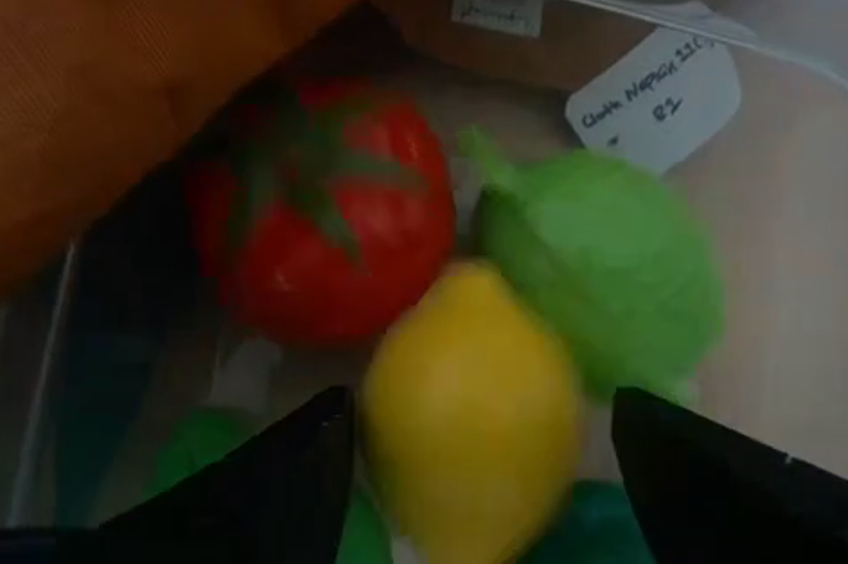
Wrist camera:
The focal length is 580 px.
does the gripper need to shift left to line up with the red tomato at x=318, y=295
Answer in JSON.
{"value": true}
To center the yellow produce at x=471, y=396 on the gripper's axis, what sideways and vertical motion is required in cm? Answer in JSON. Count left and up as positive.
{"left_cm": 0.3, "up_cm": 0.5}
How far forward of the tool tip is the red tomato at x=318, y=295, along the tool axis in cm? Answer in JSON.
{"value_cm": 0.7}
